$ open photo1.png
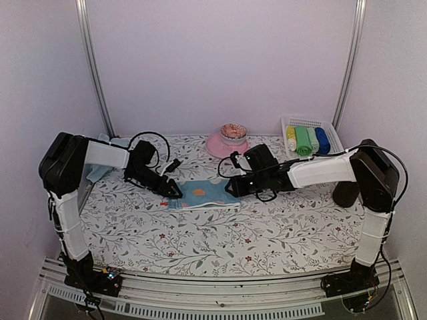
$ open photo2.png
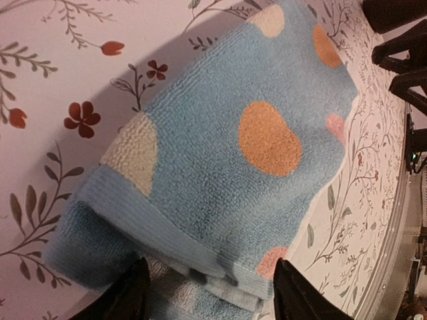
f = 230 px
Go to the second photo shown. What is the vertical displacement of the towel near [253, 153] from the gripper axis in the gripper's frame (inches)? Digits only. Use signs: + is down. -1.5
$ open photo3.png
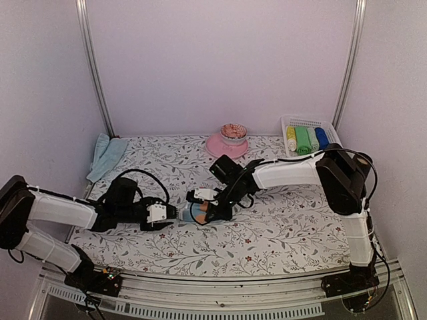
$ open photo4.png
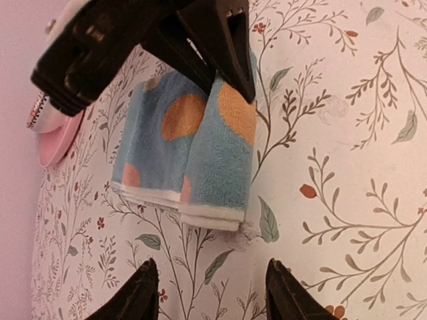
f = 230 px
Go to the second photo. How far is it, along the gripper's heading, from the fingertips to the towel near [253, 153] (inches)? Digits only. 1.7
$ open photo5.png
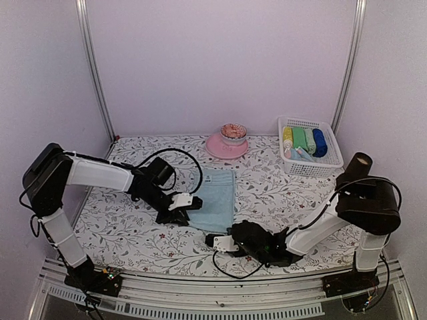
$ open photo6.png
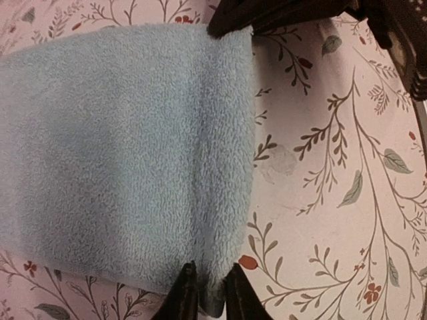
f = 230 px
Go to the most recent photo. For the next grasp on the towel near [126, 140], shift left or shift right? left
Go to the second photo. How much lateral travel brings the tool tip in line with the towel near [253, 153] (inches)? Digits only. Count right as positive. +0.8
